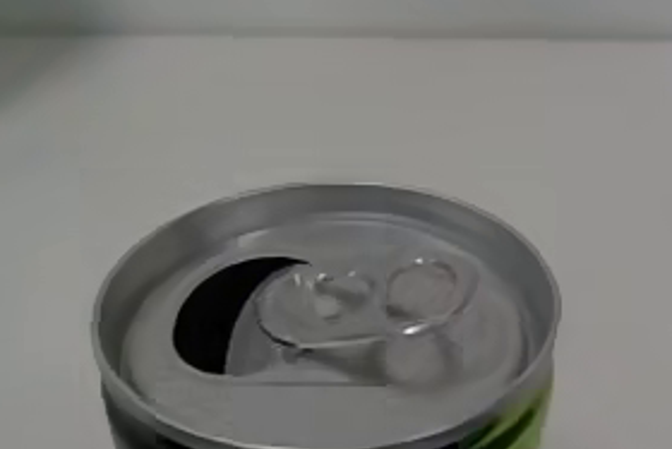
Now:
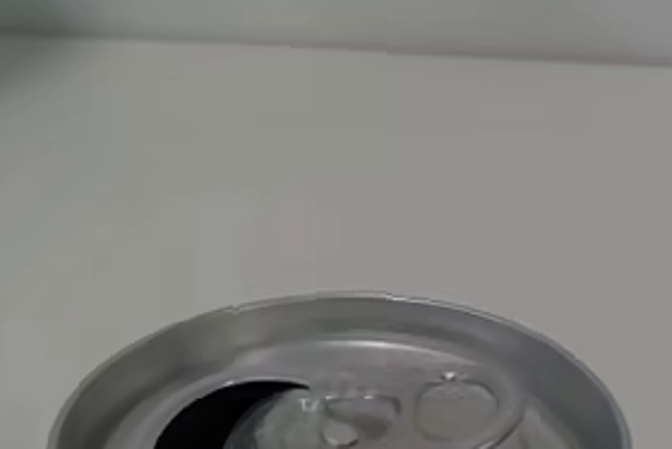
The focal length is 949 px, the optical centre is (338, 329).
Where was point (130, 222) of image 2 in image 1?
[155, 191]
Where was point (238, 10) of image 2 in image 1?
[255, 4]
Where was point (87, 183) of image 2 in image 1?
[116, 160]
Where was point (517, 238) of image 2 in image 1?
[509, 194]
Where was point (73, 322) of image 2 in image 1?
[102, 275]
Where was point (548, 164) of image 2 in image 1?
[542, 130]
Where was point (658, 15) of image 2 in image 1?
out of view
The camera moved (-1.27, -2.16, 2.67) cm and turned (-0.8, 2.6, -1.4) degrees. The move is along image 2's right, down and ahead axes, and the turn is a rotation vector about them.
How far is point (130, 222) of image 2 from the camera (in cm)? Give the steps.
Same point in image 1: (155, 191)
Lens distortion: small
Without the rotation = (155, 191) rotated by (0.8, -2.6, 1.4) degrees = (113, 171)
Parallax in y = 171 - 222 = -51 px
Pixels from centre = 171 - 329 = -158 px
Depth = (focal length * move down - pixels from centre * move ahead) / parallax = (949 * (-2.16) - (-158) * 2.67) / (-51) = (-2049.84 - (-421.86)) / (-51) = -1627.98 / (-51) = 31.9 cm
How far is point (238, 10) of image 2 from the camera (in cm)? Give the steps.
Same point in image 1: (255, 4)
Lens distortion: small
Without the rotation = (255, 4) rotated by (0.8, -2.6, 1.4) degrees = (219, -15)
Parallax in y = -15 - 10 = -25 px
Pixels from centre = -15 - 329 = -344 px
Depth = (focal length * move down - pixels from centre * move ahead) / parallax = (949 * (-2.16) - (-344) * 2.67) / (-25) = (-2049.84 - (-918.48)) / (-25) = -1131.36 / (-25) = 45.3 cm
